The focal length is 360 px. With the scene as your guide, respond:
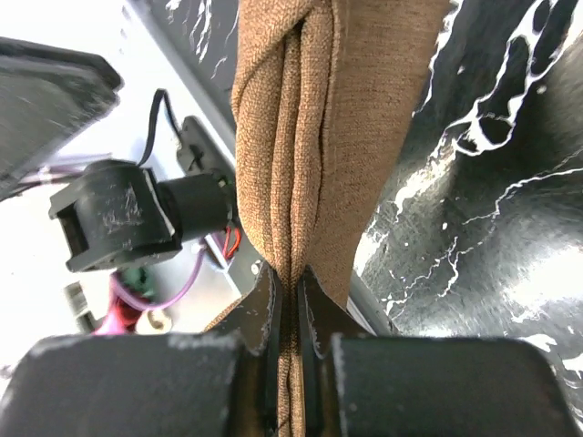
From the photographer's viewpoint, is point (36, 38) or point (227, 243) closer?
point (227, 243)

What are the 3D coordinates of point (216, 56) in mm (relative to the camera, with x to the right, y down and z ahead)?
(-75, -158, 338)

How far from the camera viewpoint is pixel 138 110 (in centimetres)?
50.3

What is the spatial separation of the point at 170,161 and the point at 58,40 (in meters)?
0.220

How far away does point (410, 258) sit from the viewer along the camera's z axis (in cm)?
23.4

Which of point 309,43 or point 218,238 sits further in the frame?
point 218,238

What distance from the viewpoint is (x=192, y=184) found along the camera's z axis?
0.336 meters

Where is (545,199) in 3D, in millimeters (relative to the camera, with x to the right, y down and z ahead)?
(120, -11, 170)

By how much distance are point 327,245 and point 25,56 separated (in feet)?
0.385

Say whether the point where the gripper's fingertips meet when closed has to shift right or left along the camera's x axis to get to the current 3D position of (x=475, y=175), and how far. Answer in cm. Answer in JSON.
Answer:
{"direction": "right", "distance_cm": 9.9}

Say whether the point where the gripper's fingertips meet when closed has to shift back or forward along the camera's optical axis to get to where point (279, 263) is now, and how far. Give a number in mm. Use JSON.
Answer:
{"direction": "back", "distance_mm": 29}

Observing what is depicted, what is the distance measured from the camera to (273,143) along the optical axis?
109 millimetres

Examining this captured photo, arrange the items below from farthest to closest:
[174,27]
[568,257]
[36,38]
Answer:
[36,38] > [174,27] > [568,257]

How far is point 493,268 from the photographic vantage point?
0.642 feet

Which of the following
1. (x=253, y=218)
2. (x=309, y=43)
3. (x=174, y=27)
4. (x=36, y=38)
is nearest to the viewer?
(x=309, y=43)

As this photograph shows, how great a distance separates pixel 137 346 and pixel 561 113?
0.192 m

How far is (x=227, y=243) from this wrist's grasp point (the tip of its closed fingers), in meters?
0.245

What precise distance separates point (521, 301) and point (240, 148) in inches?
6.73

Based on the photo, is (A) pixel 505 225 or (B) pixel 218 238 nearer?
(A) pixel 505 225

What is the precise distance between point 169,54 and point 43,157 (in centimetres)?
33.3

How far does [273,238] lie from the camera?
0.118 metres

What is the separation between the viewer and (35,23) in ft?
1.422

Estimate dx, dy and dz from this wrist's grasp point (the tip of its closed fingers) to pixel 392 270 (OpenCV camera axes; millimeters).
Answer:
(69, 14, 98)

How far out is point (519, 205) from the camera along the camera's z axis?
0.585 ft

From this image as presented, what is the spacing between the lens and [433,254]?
0.725ft

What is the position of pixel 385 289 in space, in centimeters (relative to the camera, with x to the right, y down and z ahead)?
(6.5, 4.8, 25.5)

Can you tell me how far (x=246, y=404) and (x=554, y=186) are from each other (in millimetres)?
181
